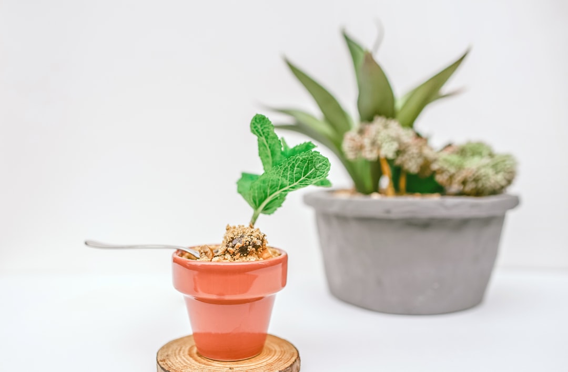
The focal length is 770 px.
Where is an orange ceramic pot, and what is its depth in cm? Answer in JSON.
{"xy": [230, 303], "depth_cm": 44.2}
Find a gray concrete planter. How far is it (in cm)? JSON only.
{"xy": [409, 249], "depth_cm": 56.3}
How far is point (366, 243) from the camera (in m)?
0.574
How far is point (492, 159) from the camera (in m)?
0.591
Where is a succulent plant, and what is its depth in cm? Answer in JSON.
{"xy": [368, 112], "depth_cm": 59.5}
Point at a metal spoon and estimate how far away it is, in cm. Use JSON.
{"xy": [139, 245], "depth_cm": 45.1}
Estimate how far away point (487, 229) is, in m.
0.574
